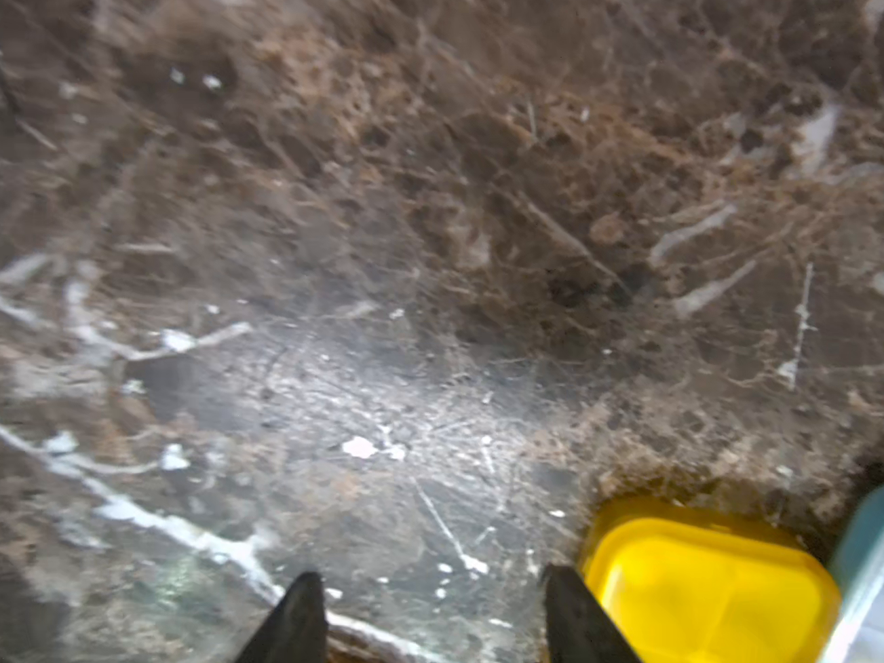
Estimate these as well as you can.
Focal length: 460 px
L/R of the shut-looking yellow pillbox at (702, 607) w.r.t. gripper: right
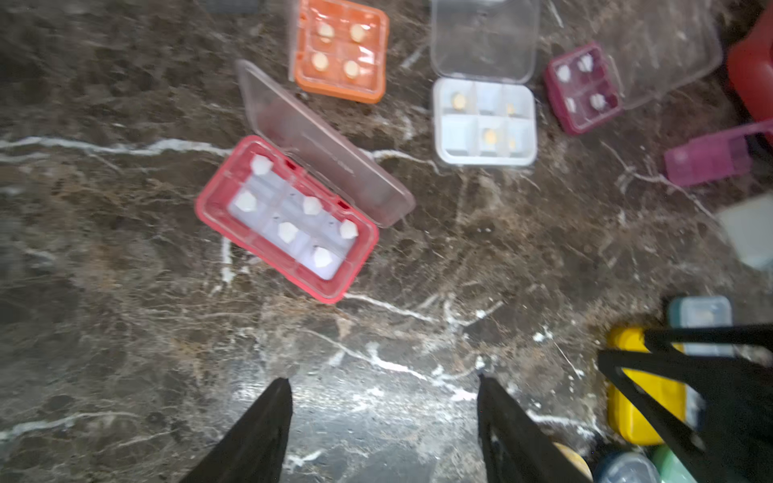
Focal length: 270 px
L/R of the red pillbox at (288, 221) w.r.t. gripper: left
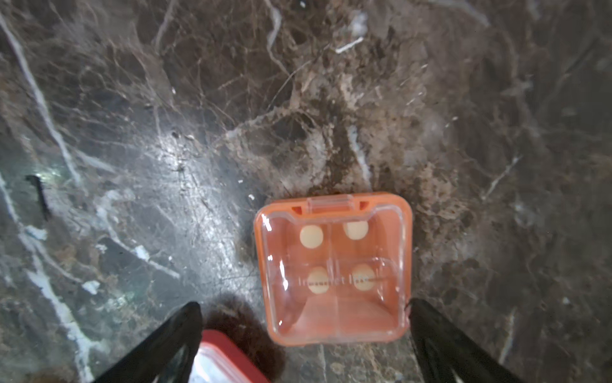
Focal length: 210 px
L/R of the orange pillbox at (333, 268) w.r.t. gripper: right
